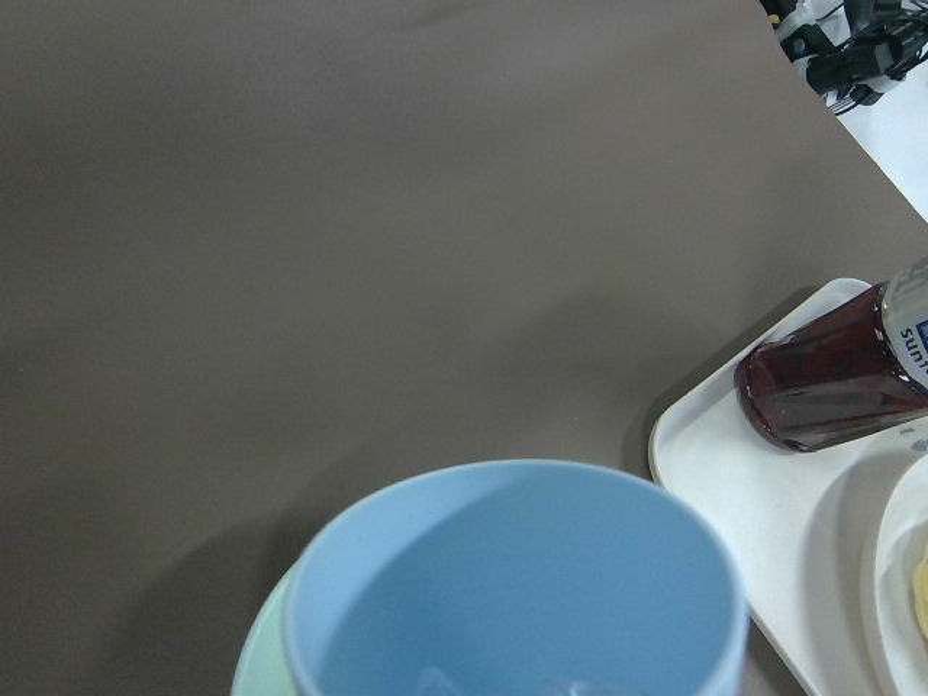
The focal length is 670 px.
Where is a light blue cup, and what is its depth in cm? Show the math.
Position in the image: (527, 576)
Opposite edges: (293, 577), (738, 577)
Size in pixels = 738 - 293 = 445 px
Actual size ~ 10.7 cm
Depth = focal length * actual size / size in pixels = 670 * 10.7 / 445 = 16.1 cm
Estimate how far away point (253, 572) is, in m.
0.28
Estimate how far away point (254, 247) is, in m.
0.34
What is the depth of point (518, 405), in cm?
34.7
